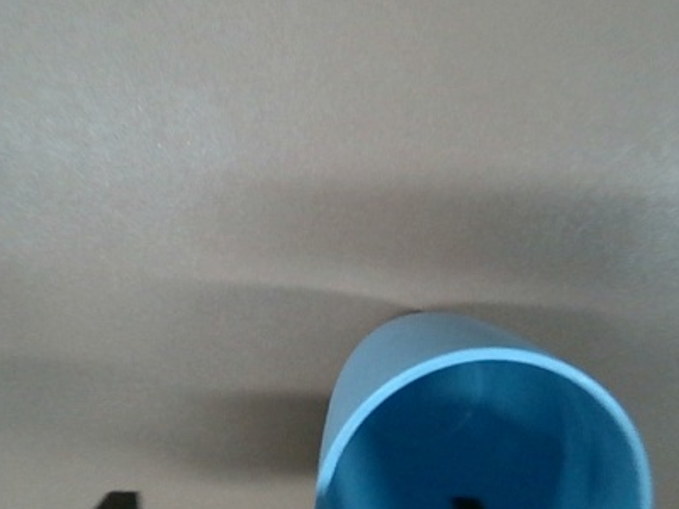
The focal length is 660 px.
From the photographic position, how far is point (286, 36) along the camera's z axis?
9.31 inches

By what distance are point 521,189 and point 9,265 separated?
0.629ft

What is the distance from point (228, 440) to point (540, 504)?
11.9 cm

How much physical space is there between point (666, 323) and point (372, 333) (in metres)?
0.115

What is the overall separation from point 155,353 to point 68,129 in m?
0.087

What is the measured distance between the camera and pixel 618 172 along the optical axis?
0.246 meters

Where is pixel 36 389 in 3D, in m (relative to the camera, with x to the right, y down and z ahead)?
(-0.116, 0.052, 0.247)

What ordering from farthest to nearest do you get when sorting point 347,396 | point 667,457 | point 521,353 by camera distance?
point 667,457 → point 347,396 → point 521,353

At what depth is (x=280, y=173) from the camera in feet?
0.793

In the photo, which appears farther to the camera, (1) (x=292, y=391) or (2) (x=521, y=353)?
(1) (x=292, y=391)

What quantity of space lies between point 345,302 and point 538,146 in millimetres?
91

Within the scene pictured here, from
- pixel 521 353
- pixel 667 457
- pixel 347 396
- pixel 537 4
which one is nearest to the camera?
pixel 521 353

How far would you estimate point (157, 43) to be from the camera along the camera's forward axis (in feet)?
0.771

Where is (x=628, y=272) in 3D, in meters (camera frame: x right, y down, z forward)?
(0.110, 0.007, 0.251)

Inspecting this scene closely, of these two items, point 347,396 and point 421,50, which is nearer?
point 347,396

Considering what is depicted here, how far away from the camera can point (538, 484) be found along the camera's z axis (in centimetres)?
20.5

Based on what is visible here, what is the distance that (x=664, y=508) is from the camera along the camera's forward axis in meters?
0.262

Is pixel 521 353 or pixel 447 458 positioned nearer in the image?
pixel 521 353

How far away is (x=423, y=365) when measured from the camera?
0.484 ft

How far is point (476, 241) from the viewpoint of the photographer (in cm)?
24.7

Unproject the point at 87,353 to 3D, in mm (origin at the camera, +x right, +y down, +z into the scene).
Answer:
(-96, 38, 247)

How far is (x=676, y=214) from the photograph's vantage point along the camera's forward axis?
0.249m

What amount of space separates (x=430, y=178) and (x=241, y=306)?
0.084 meters
